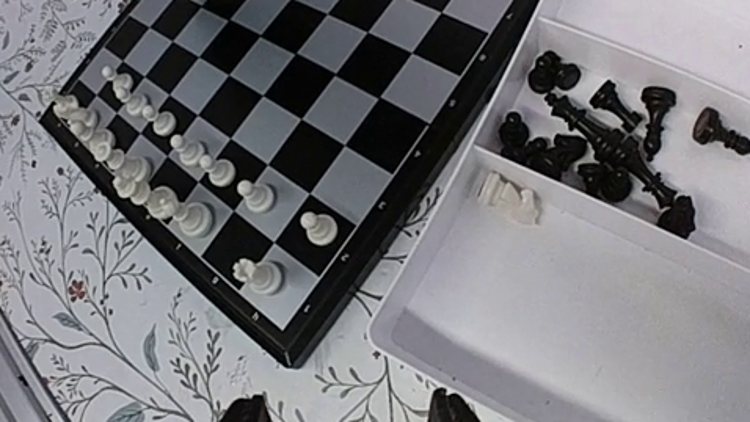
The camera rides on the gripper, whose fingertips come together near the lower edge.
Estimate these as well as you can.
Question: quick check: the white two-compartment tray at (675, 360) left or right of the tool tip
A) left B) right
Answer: B

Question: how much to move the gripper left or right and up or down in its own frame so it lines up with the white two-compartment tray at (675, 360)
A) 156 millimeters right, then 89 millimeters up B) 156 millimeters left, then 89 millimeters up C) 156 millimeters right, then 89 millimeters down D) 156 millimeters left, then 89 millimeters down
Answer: C

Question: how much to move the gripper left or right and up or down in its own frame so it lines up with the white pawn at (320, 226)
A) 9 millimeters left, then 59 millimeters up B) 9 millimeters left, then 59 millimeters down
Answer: B

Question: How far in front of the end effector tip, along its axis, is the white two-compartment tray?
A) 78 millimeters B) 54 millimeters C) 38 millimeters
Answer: A

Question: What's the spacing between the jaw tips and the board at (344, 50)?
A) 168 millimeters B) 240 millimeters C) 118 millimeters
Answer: B

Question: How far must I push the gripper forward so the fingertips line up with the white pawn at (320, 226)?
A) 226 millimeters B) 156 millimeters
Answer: B

